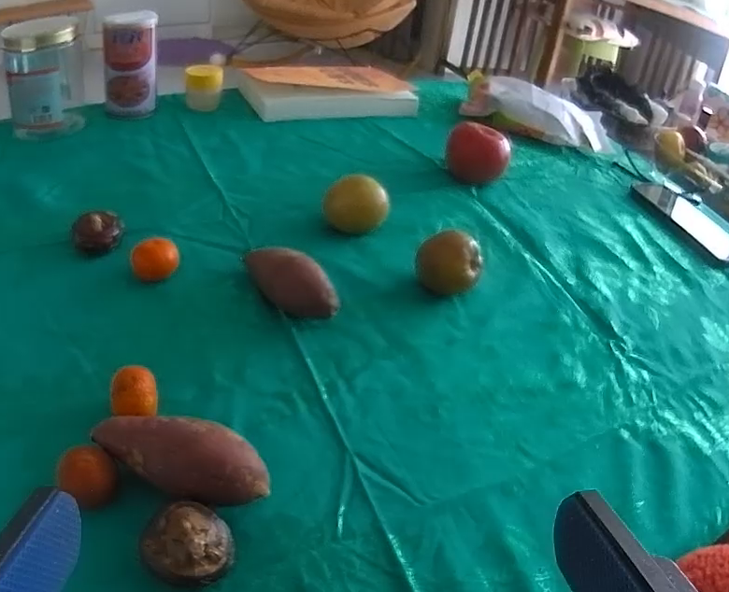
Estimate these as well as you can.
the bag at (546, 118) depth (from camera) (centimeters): 72.0
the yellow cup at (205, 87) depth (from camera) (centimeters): 64.5
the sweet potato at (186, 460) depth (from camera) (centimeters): 25.1
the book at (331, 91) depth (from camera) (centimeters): 68.6
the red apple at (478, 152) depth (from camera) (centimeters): 56.9
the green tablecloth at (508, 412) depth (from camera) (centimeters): 35.2
